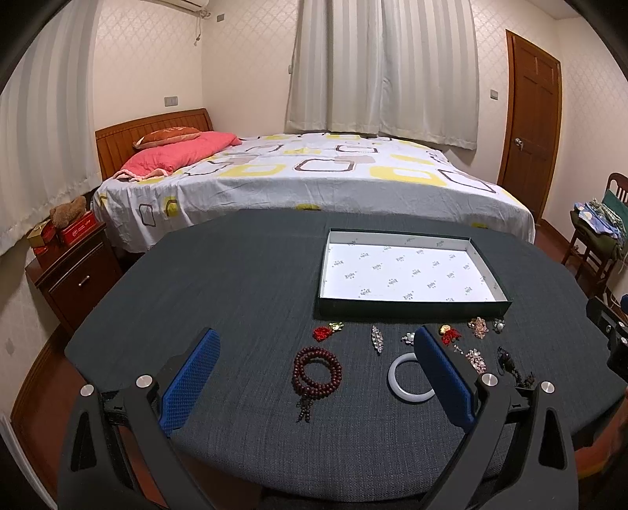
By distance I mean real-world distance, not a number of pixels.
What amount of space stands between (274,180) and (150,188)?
1.905 feet

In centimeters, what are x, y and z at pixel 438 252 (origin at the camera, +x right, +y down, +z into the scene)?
(26.6, -2.2, 48.0)

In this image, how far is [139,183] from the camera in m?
0.885

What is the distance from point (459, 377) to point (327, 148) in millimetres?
1330

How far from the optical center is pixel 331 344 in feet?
1.013

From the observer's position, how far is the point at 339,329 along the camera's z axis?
326 millimetres

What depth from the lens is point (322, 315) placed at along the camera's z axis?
352 mm

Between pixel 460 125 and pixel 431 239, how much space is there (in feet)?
6.009

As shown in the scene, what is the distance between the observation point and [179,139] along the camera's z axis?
1164 mm

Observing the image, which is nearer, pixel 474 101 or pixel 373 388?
pixel 373 388

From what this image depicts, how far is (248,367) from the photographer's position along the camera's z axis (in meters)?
0.277

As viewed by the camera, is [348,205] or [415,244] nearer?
[415,244]

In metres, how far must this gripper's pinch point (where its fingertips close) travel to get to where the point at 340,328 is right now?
0.211

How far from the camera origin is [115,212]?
85.8 centimetres

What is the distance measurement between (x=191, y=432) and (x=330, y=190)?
69.4 cm

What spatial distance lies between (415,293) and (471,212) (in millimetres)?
480

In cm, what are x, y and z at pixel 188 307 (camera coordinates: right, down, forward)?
(-21.8, 7.6, 36.3)

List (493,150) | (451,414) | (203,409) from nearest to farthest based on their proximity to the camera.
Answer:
1. (451,414)
2. (203,409)
3. (493,150)

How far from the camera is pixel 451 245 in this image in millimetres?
482

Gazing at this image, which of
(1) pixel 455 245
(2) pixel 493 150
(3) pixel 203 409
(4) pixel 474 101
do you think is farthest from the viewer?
(2) pixel 493 150

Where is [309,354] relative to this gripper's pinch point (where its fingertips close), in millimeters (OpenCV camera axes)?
(-9, 80, 157)

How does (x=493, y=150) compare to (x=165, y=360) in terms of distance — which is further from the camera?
(x=493, y=150)

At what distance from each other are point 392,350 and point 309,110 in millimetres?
2017

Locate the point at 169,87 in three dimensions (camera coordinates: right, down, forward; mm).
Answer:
(-1226, -1460, 1314)

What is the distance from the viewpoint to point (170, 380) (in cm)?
6.7

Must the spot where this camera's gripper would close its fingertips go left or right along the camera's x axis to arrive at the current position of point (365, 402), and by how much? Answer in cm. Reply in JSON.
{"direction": "right", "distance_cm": 5.6}

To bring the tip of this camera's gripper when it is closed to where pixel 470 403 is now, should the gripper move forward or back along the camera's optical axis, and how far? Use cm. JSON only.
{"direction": "back", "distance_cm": 7.3}
